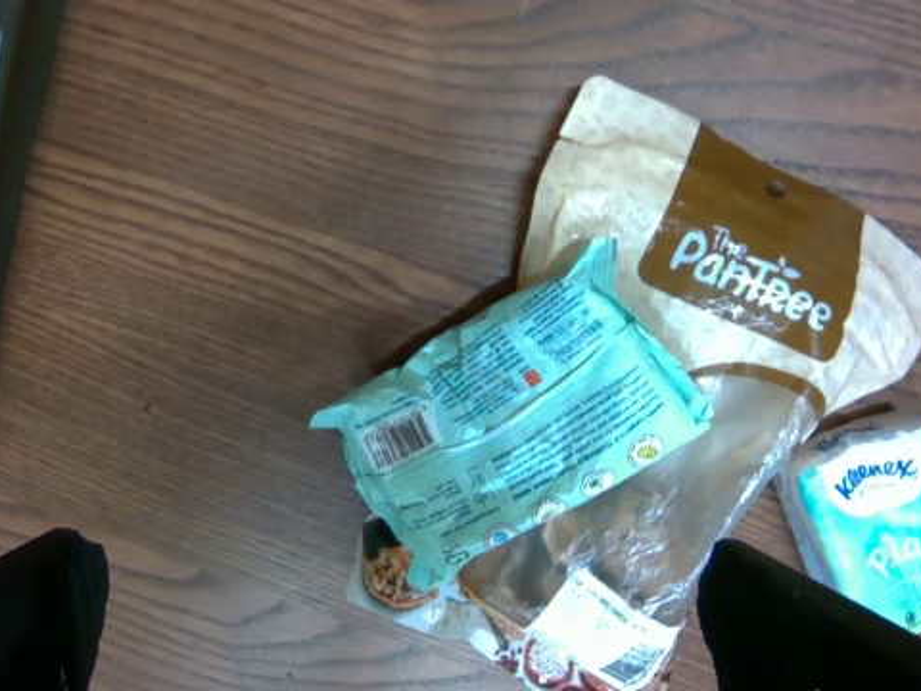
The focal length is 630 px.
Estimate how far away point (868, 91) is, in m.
0.228
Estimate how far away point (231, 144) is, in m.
0.258
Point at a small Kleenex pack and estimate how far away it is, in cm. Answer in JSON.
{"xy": [873, 505], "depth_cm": 22.2}
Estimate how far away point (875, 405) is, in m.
0.243
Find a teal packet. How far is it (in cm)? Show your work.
Pixel: (543, 400)
Endpoints: (370, 508), (650, 336)
Span in pixels = sqrt((650 - 370)^2 + (508 - 336)^2) = 329 px
Physical span ≈ 11.5 cm
Depth = focal length * physical span / span in pixels = 630 * 11.5 / 329 = 22.0 cm
